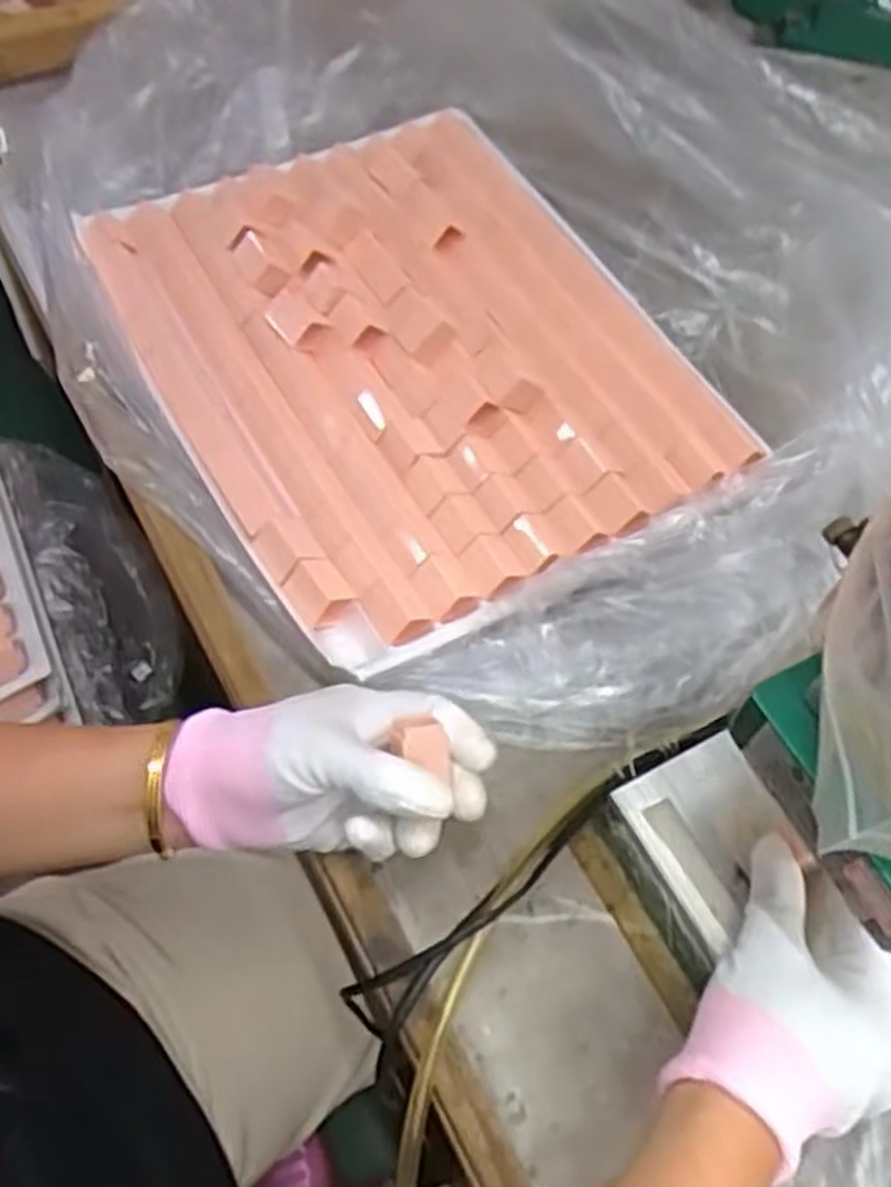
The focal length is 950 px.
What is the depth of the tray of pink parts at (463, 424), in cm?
60.0
